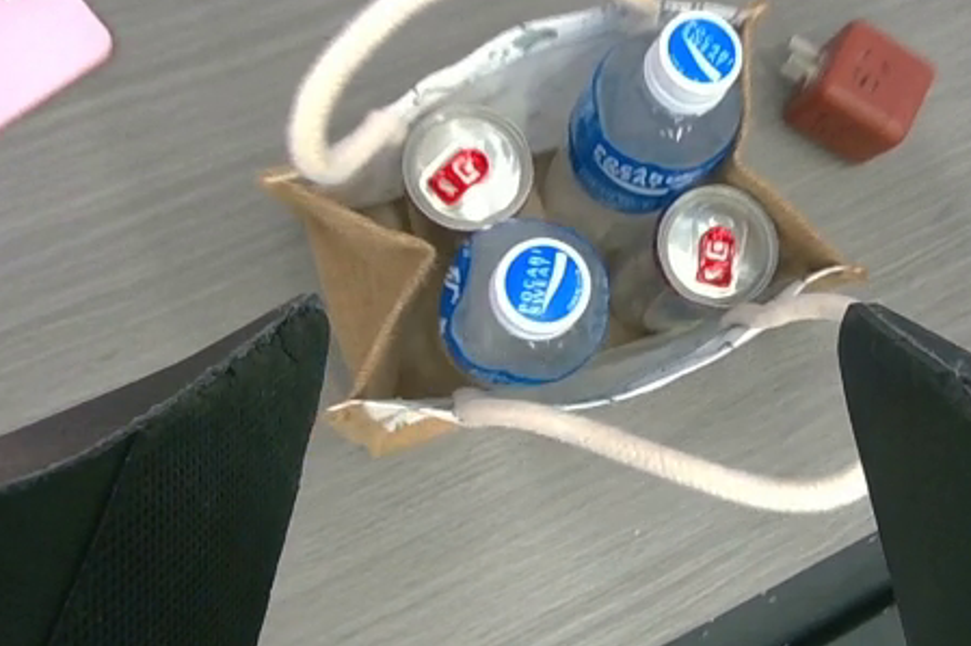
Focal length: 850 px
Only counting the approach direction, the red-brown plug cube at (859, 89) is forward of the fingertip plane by 26.6 centimetres.
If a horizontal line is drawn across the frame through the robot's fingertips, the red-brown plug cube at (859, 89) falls above it.
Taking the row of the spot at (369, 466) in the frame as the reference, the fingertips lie above it.
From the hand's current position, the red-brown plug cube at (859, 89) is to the right.
